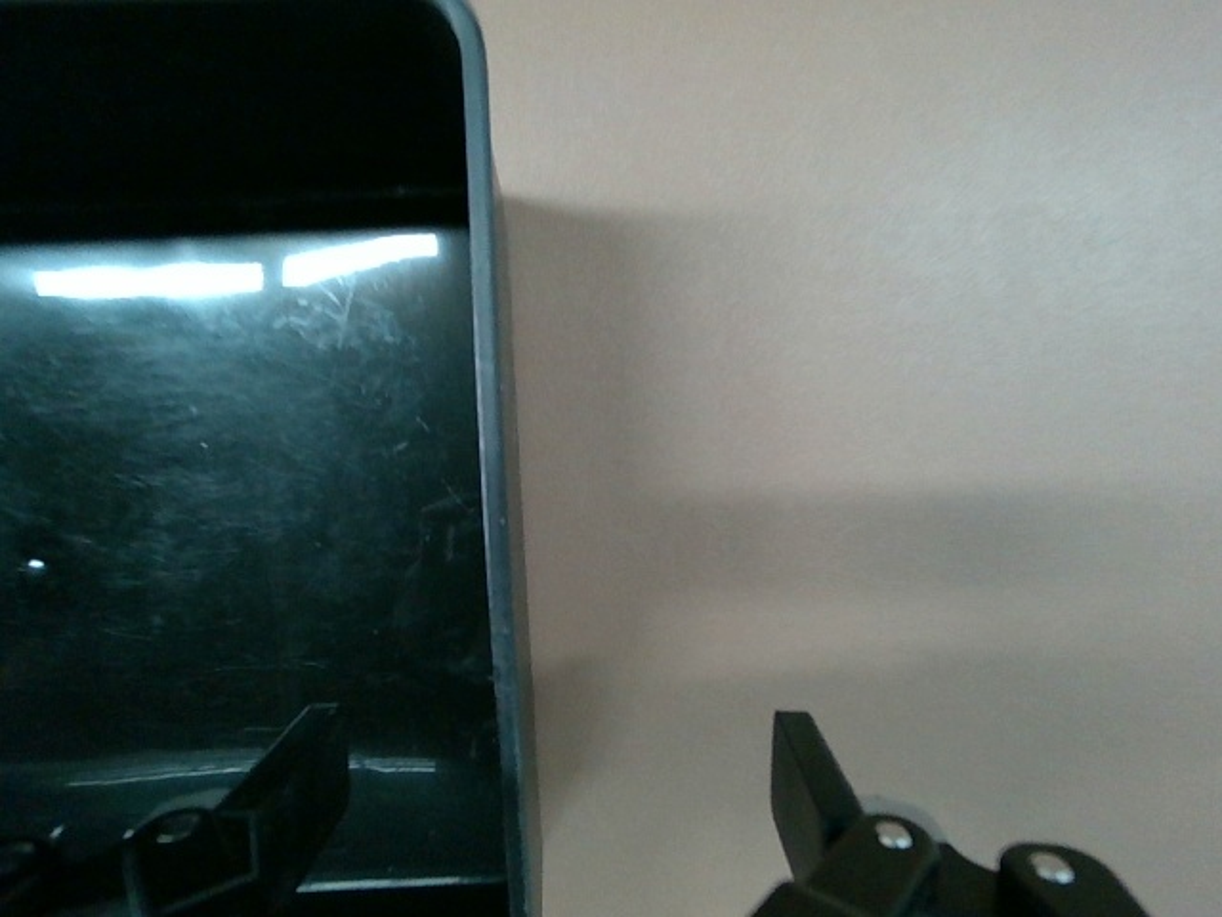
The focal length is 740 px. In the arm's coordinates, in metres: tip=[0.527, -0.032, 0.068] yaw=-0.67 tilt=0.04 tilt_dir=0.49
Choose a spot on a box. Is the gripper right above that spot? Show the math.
Box: pixel (487, 476)
Where the gripper would land: (576, 629)
Error right in the image: about -0.010 m
Error up in the image: about 0.060 m
Image right, in the arm's axes = (cos(yaw), sin(yaw)) = (cos(-0.67), sin(-0.67)) = (0.784, -0.621)
Image up, in the arm's axes = (-sin(yaw), cos(yaw)) = (0.621, 0.784)
Move = error right * image right + error up * image up = -0.010 * (0.784, -0.621) + 0.060 * (0.621, 0.784) = (0.029, 0.053) m
New position = tip + move = (0.527, -0.032) + (0.029, 0.053) = (0.556, 0.021) m
Length of the move = sqrt(0.029^2 + 0.053^2) = 0.060 m
Lined up (within 0.02 m)? 0.060 >= 0.02, so no
